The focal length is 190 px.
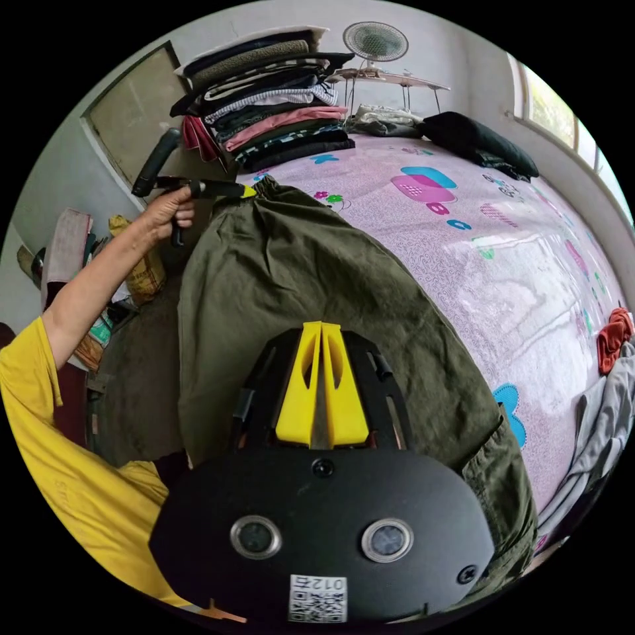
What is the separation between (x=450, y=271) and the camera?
191 millimetres

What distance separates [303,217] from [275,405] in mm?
240

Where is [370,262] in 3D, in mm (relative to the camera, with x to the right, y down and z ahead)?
(55, -59, 175)

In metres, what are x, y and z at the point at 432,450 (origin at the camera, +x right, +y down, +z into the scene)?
(0.087, 0.095, 0.103)

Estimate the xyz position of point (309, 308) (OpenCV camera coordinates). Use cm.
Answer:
(-0.5, -1.3, 17.1)

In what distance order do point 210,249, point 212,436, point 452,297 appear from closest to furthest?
1. point 212,436
2. point 452,297
3. point 210,249

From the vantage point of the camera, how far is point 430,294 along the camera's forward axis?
181 millimetres

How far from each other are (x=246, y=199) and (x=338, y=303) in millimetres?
274

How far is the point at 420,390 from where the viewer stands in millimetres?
126

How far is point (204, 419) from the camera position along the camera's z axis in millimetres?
141

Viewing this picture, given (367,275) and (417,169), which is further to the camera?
(417,169)

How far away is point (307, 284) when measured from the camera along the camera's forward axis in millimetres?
183

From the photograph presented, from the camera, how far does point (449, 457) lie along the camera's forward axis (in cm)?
9.6

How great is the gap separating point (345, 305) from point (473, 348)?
0.140 metres

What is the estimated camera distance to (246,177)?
44.4 cm

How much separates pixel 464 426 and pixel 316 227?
0.254 metres

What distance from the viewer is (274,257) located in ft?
0.649

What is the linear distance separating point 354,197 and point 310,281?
0.770 feet

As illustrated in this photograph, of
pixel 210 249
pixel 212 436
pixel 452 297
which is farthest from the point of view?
pixel 210 249

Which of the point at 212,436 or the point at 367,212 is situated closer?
the point at 212,436

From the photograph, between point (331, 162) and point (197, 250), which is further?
point (331, 162)

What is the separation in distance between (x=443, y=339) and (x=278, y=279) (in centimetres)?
16.7

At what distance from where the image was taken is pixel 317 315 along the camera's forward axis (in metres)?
0.169
